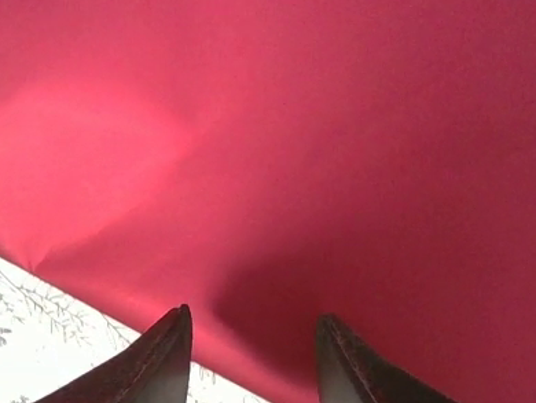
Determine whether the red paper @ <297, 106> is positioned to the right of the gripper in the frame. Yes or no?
yes
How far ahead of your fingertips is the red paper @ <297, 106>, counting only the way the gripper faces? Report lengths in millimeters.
around 47 millimeters
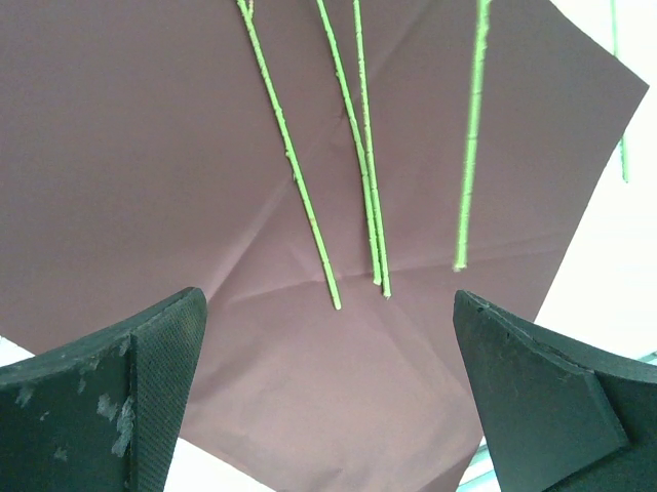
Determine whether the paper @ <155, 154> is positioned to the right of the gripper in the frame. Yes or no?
no
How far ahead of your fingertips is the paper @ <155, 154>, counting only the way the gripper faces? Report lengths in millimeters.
around 160 millimeters
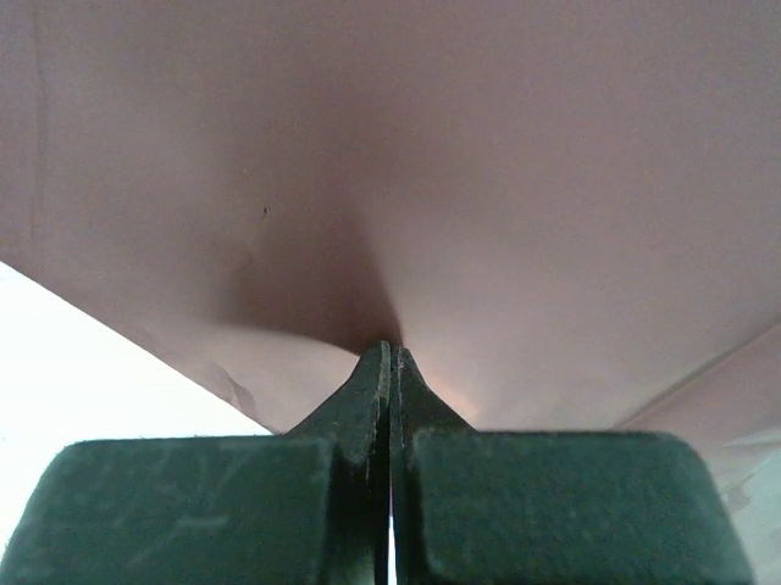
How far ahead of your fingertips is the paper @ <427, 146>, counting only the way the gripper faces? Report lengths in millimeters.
around 25 millimeters
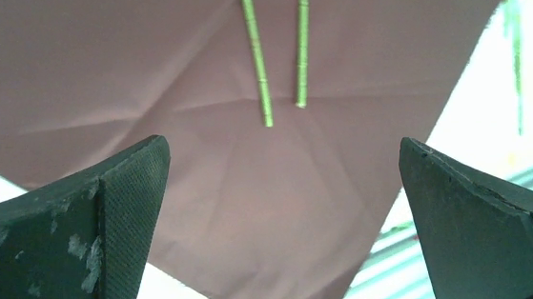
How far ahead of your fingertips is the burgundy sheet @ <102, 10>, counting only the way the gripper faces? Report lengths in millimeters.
around 129 millimeters
